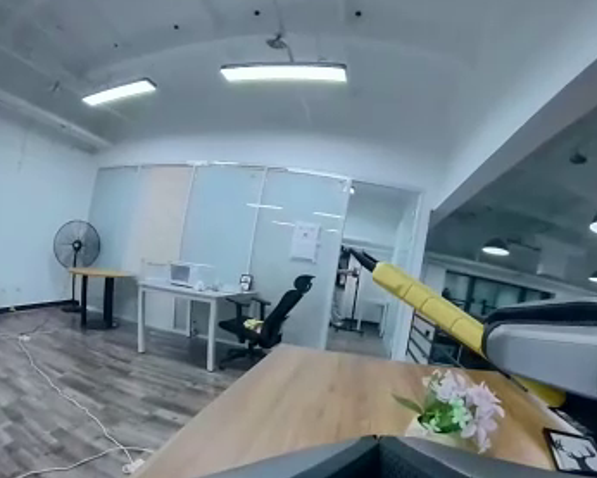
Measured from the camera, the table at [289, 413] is 0.52m away.
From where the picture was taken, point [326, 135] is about 3.71m away.
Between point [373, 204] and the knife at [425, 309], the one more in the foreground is the knife at [425, 309].
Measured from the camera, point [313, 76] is 2.52m away.
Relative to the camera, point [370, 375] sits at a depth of 0.79m.
